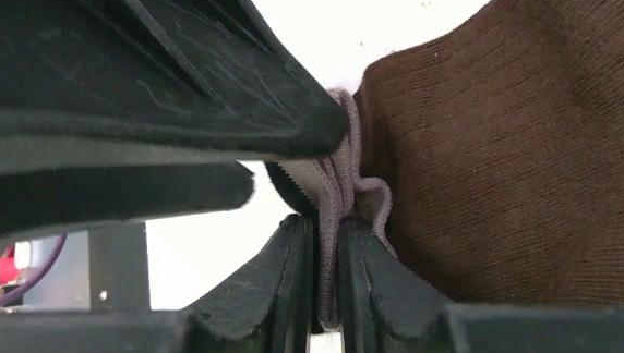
- Check: the surface at (369,133) nearer than 200 millimetres to camera?
- yep
- Report the point-to-point distance between the surface at (290,168) and the surface at (526,292).
- 66 millimetres
- Report the point-to-point distance between the surface at (369,133) and the surface at (452,161).
- 29 millimetres
